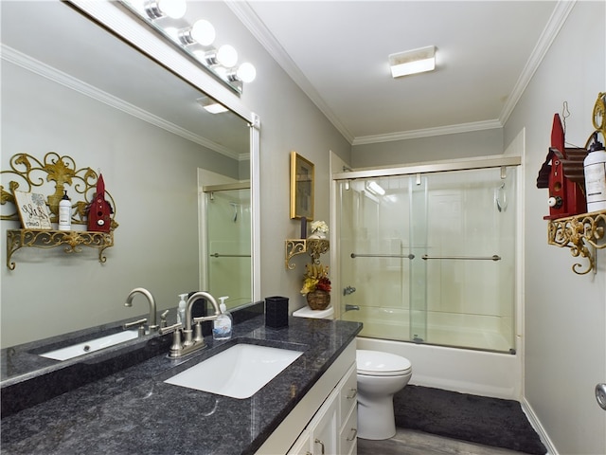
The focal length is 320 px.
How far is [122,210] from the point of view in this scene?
41.4 inches

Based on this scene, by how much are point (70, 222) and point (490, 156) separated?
3.58 m

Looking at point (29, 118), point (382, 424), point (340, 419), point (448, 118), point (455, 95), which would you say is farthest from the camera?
point (448, 118)

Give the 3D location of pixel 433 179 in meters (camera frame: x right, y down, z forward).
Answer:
(1.19, -0.44, 2.97)

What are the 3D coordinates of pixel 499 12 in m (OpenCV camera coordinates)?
(1.06, -1.15, 1.74)

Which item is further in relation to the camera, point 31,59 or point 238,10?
point 238,10

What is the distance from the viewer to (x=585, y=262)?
139 cm

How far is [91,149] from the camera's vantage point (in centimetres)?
94

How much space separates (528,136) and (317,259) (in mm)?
1767

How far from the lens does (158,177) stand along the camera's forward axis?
1.19m

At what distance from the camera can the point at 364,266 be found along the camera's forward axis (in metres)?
3.29

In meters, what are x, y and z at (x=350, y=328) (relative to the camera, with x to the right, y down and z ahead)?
(0.22, 0.47, 1.52)

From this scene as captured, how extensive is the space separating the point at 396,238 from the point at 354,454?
198 centimetres

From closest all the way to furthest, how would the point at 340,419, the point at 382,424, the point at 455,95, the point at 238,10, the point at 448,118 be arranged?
the point at 340,419 → the point at 238,10 → the point at 382,424 → the point at 455,95 → the point at 448,118

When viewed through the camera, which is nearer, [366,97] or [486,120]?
[366,97]

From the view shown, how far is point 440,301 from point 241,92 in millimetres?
2558

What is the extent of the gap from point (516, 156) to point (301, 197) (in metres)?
1.72

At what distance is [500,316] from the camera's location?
9.31 feet

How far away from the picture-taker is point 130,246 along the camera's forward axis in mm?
1078

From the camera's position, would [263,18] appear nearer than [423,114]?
Yes

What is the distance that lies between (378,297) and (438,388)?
3.07ft

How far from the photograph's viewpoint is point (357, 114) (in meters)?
3.10

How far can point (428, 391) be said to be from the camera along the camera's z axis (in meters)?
2.54
